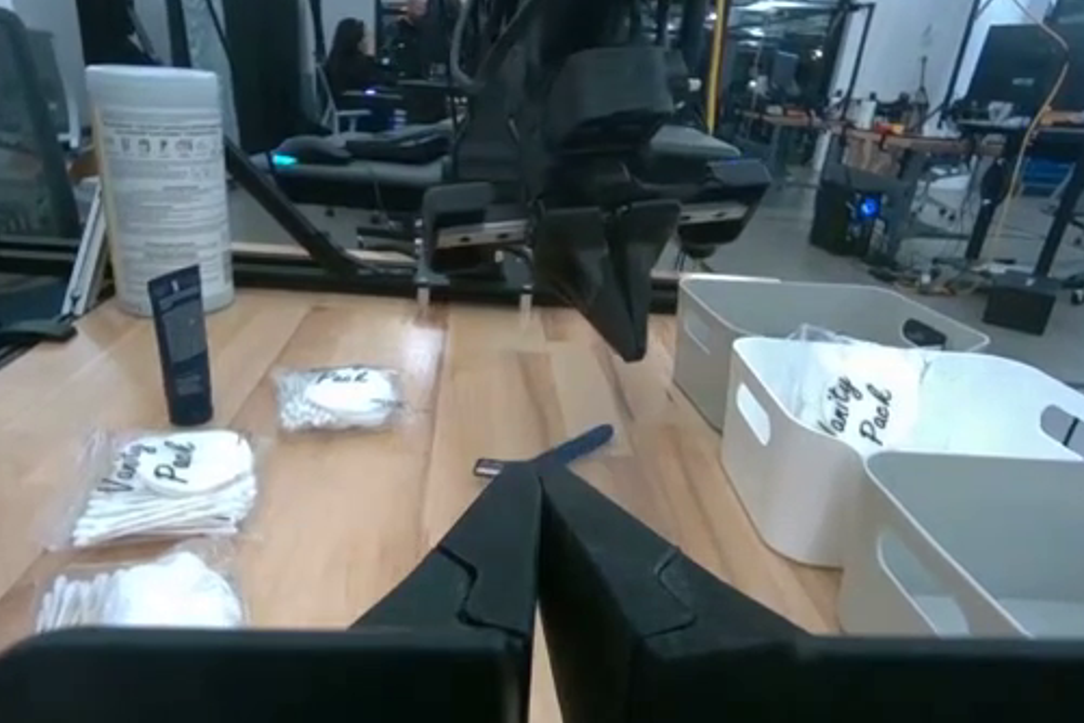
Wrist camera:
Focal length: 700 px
1. To put the white packet at (338, 397) where the small dark tube at (174, 288) is, should it go right or left in the photo?
left
2. In the frame, which way do you look from the white packet at (338, 397) to find the small dark tube at (174, 288): down or up?
up
